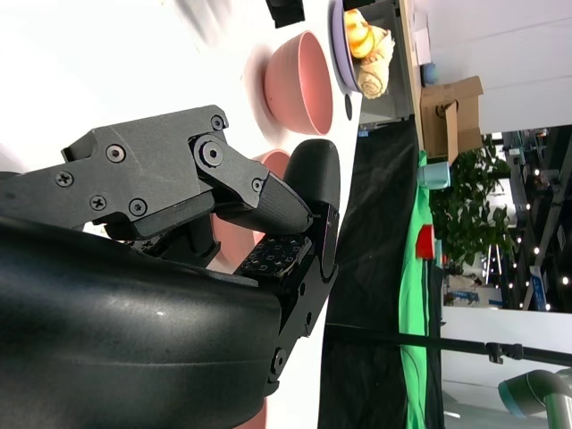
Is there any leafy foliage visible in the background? Yes, there is.
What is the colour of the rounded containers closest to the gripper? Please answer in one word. Pink
Would you say the cardboard box located at 451,111 is behind point 71,114, depth-wise, from the camera's view? Answer yes or no. Yes
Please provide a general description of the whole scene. A black robotic gripper extends over a white surface on which several pink containers and a purple-rimmed dish are placed. The background includes a cardboard box, black and bright green material, leafy foliage and small lights. The view appears to be turned on its side.
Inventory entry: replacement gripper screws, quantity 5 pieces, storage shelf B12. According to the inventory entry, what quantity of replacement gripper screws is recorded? 5 pieces
